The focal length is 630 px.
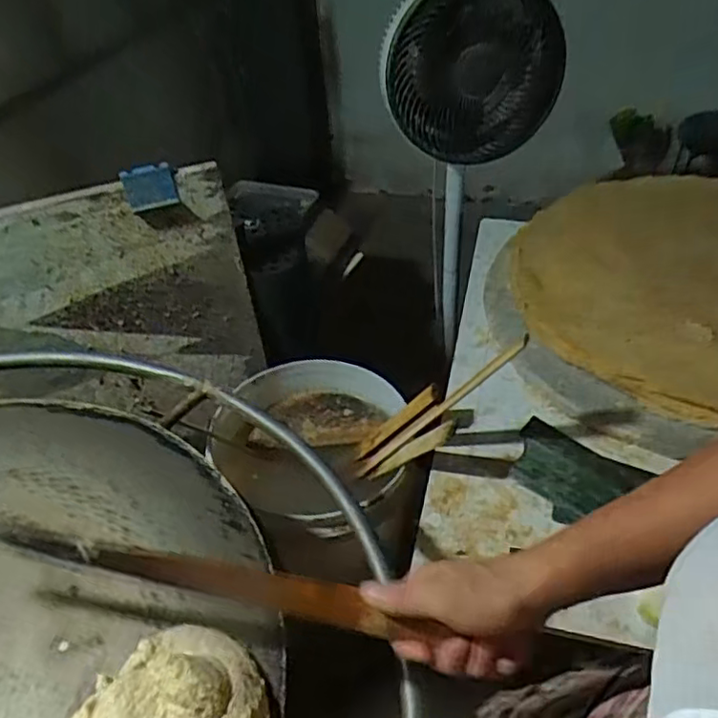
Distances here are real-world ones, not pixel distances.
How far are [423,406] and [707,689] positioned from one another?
0.63 metres

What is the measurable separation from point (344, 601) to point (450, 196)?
1.09 m

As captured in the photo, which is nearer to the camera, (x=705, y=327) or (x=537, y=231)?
(x=705, y=327)

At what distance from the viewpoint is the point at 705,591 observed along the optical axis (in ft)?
0.77

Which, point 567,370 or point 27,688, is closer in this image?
point 27,688

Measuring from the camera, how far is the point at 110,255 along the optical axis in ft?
2.99

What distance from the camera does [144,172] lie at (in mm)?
872

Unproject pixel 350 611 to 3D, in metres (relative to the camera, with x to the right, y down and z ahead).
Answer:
(-0.006, 0.175, 0.438)

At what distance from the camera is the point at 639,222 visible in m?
1.12

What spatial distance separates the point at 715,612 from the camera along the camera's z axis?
0.23 m

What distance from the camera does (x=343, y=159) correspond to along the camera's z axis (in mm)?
2664

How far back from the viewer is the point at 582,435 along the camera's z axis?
33.77 inches

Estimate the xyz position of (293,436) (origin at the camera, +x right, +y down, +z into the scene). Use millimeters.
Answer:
(-70, 84, 681)

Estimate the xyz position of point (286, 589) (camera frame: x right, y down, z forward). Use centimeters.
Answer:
(-5.1, 16.2, 44.4)

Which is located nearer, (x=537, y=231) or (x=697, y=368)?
(x=697, y=368)

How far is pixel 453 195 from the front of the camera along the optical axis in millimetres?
1374

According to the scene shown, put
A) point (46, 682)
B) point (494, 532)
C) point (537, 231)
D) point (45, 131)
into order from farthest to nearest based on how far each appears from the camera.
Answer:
point (45, 131) → point (537, 231) → point (494, 532) → point (46, 682)

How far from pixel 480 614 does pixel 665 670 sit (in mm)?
182

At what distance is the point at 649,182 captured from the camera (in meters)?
1.17

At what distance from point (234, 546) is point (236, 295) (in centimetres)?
53.2

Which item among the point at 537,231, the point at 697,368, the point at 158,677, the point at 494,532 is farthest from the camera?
the point at 537,231

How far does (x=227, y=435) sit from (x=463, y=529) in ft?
1.20

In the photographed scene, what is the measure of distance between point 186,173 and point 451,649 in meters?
0.72
